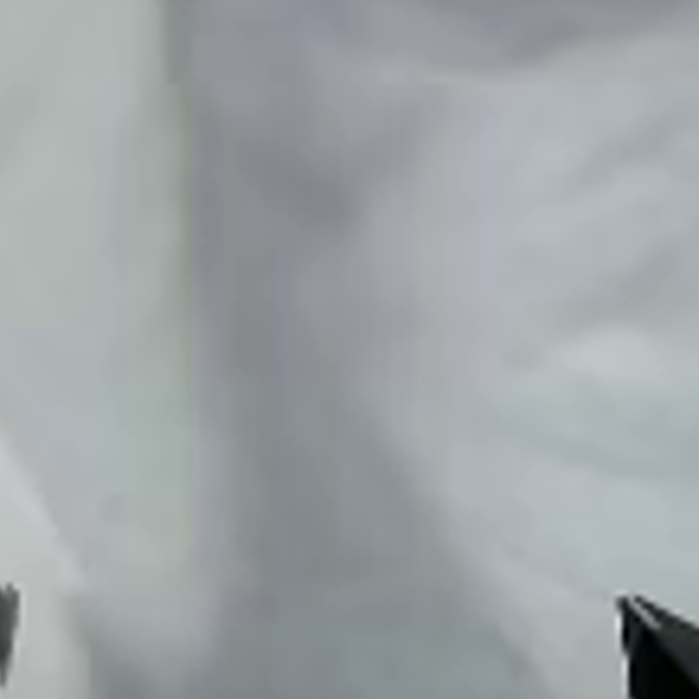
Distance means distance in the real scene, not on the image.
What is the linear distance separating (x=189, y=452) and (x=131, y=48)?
0.072m

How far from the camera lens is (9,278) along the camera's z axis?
27.4cm

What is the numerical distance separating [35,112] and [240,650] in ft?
0.346

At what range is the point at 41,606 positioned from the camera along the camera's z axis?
28.8cm

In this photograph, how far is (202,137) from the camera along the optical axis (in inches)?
9.95

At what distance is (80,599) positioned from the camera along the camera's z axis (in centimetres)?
28.4

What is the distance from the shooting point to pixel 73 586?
0.284 metres

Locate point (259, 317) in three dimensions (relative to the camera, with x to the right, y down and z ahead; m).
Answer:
(-0.016, -0.006, 0.257)

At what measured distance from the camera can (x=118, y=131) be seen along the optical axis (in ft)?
0.845

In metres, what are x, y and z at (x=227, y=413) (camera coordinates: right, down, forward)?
(-0.022, 0.012, 0.264)

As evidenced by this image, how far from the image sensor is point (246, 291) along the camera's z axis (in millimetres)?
257

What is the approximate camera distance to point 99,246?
26.5 centimetres

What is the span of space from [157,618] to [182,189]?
0.272ft

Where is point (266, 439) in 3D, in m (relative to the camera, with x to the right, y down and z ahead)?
(-0.015, 0.016, 0.262)

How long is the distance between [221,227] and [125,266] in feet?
0.068

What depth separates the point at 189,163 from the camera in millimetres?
255

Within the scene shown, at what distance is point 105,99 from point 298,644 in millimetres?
104
